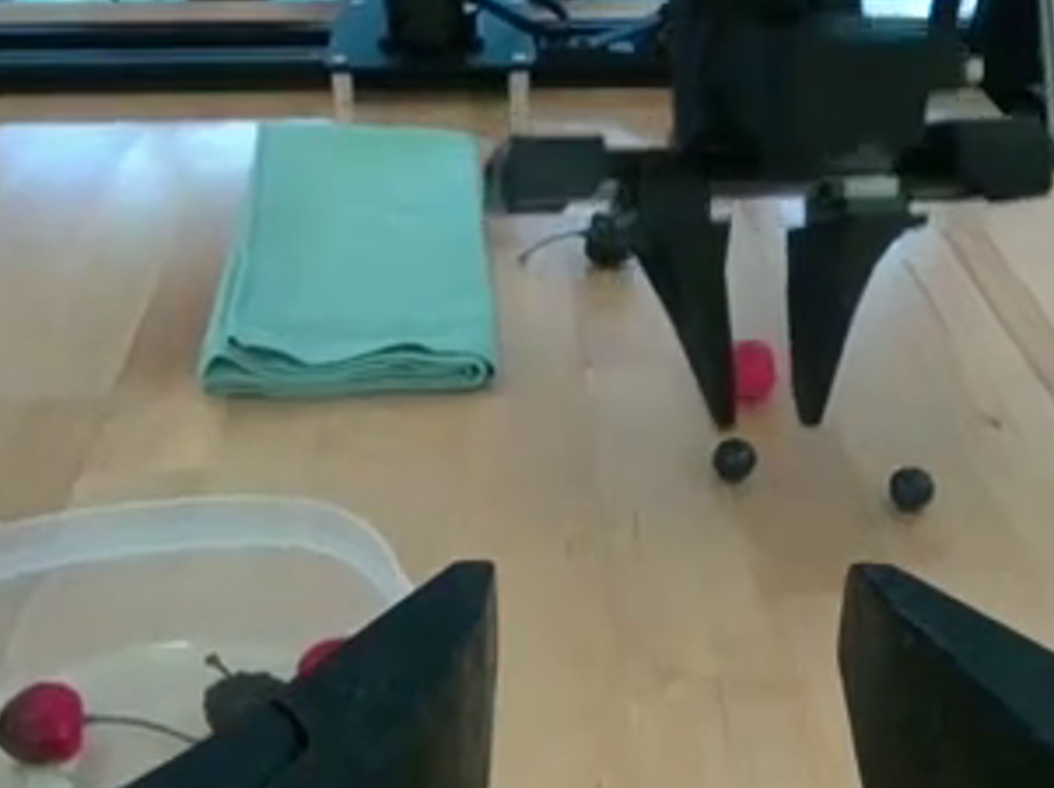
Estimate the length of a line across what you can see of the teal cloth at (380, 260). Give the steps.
Actual size ≈ 11.0 cm
Opposite edges: (229, 260), (484, 260)
Size in pixels = 484 - 229 = 255 px
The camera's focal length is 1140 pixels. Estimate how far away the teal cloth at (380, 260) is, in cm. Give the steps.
Depth = focal length · actual size / size in pixels = 1140 · 11.0 / 255 = 49.2 cm
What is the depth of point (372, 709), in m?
0.075
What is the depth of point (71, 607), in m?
0.335
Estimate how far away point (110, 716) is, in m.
0.319
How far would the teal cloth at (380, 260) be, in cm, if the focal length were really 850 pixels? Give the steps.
Depth = focal length · actual size / size in pixels = 850 · 11.0 / 255 = 36.7 cm
